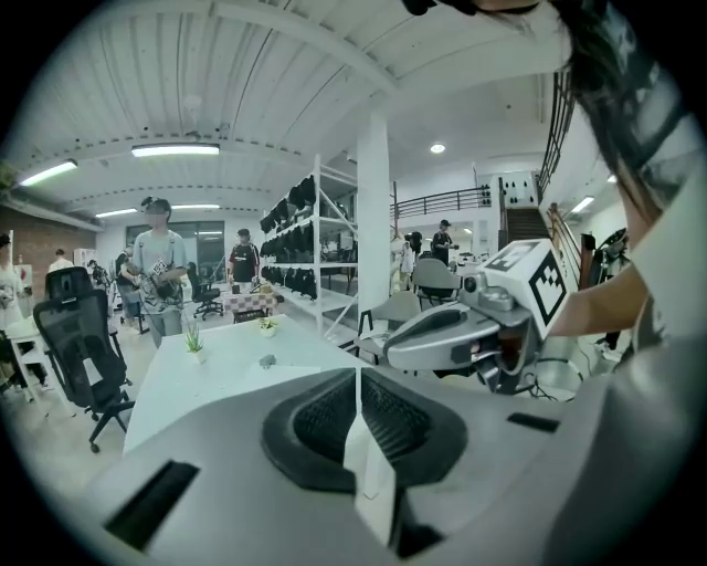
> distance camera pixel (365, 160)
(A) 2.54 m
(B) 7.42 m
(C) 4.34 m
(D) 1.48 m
D
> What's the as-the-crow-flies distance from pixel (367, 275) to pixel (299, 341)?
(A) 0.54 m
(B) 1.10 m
B
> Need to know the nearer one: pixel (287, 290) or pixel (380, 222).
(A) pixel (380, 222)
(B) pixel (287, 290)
A
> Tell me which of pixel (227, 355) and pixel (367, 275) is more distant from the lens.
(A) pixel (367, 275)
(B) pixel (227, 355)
A
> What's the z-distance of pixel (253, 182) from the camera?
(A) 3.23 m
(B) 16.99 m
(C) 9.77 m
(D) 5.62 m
A
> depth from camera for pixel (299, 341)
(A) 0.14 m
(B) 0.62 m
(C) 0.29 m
B
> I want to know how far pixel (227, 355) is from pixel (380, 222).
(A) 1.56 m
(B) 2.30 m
A
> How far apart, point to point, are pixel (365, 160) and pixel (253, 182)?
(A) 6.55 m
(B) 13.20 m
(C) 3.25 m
C
